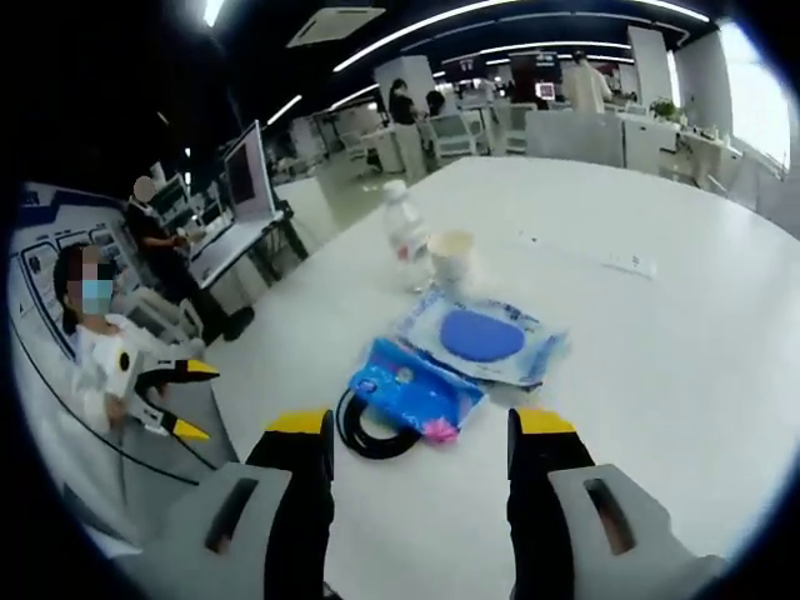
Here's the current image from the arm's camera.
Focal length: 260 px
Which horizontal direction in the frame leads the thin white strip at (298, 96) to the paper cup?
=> right
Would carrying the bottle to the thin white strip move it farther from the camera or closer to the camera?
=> farther
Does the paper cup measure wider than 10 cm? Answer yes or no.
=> No.
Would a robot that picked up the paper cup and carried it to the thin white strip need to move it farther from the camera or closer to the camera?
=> farther
